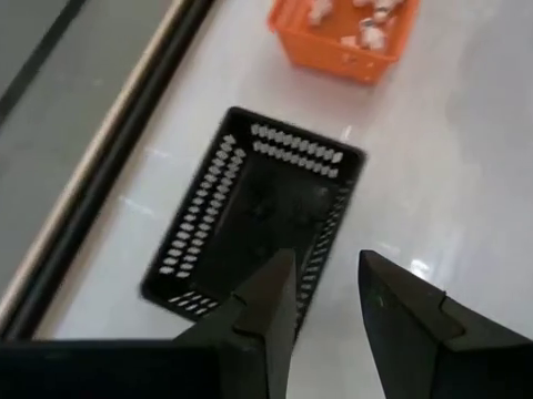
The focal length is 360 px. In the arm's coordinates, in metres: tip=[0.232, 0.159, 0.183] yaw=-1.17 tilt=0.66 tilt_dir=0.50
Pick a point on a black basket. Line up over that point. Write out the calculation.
Black basket: at (271, 188)
Going straight down, the gripper lands at: (327, 298)
Gap right in the picture ≈ -0.045 m
Gap up in the picture ≈ 0.092 m
Picture right, in the arm's axes = (cos(yaw), sin(yaw)) = (cos(-1.17), sin(-1.17)) = (0.390, -0.921)
Picture up, in the arm's axes = (-sin(yaw), cos(yaw)) = (0.921, 0.390)
Move = gap right * picture right + gap up * picture up = -0.045 * (0.390, -0.921) + 0.092 * (0.921, 0.390) = (0.067, 0.077) m
New position = tip + move = (0.232, 0.159) + (0.067, 0.077) = (0.299, 0.236) m
Distance to move = sqrt(0.067^2 + 0.077^2) = 0.102 m
Lined up to begin with (within 0.02 m)? 0.102 >= 0.02, so no
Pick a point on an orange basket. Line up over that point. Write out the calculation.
Orange basket: at (315, 50)
Going straight down, the gripper lands at: (327, 298)
Gap right in the picture ≈ -0.002 m
Gap up in the picture ≈ 0.203 m
Picture right, in the arm's axes = (cos(yaw), sin(yaw)) = (cos(-1.17), sin(-1.17)) = (0.390, -0.921)
Picture up, in the arm's axes = (-sin(yaw), cos(yaw)) = (0.921, 0.390)
Move = gap right * picture right + gap up * picture up = -0.002 * (0.390, -0.921) + 0.203 * (0.921, 0.390) = (0.186, 0.081) m
New position = tip + move = (0.232, 0.159) + (0.186, 0.081) = (0.418, 0.240) m
Distance to move = sqrt(0.186^2 + 0.081^2) = 0.203 m
Lined up to begin with (within 0.02 m)? 0.203 >= 0.02, so no
